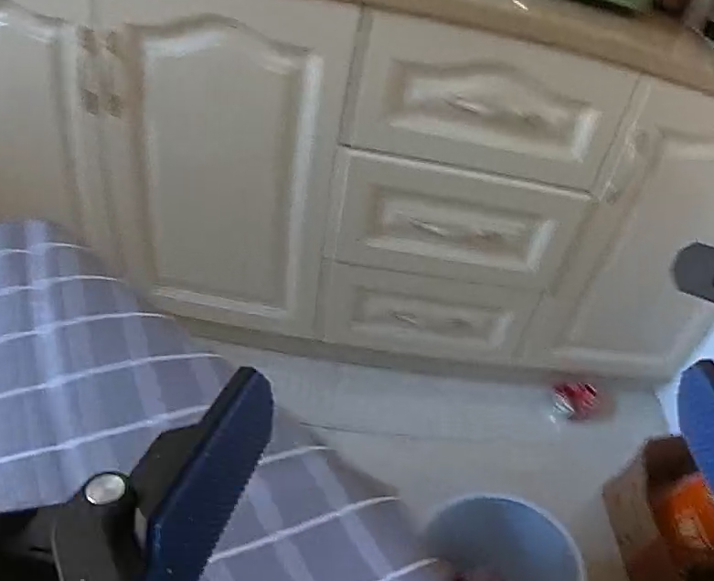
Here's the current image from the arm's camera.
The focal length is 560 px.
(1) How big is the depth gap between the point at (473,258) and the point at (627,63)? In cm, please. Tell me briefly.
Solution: Roughly 28.1 cm.
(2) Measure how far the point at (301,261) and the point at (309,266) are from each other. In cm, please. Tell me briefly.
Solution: It comes to 1.9 cm.
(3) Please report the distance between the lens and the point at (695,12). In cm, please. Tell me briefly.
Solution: The point at (695,12) sits about 87.2 cm away.
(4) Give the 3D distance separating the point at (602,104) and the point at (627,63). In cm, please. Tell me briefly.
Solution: The distance is about 7.4 cm.
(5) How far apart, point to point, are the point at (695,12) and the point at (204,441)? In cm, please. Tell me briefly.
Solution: Roughly 118.7 cm in a straight line.
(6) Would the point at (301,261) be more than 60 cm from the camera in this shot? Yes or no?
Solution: yes
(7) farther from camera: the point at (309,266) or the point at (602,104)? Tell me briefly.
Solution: The point at (309,266), it's more distant.
